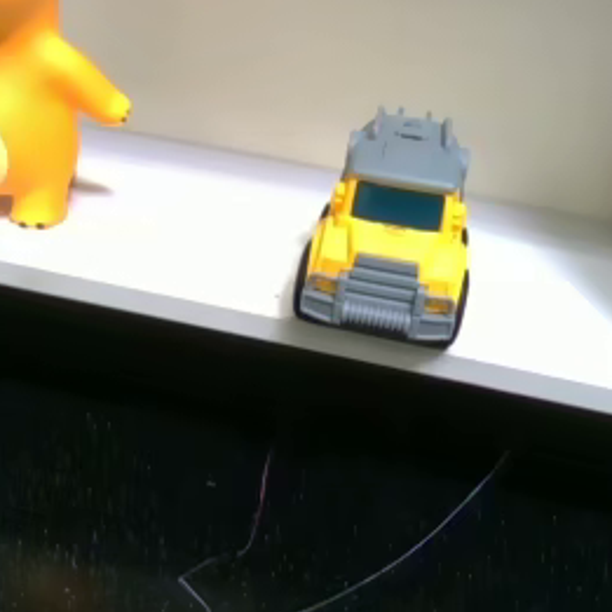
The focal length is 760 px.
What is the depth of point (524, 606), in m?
0.316
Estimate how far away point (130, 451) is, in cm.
37.1
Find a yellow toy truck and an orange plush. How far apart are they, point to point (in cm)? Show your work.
Yellow toy truck: at (383, 273), depth ≈ 26.3 cm
Orange plush: at (12, 83), depth ≈ 30.6 cm
Offset across the image ≈ 16.7 cm
Depth offset = 30.6 − 26.3 = 4.3 cm
Total distance = √(offset across the image² + depth offset²) = √(16.7² + 4.3²) = 17.2 cm
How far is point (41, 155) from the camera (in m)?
0.327
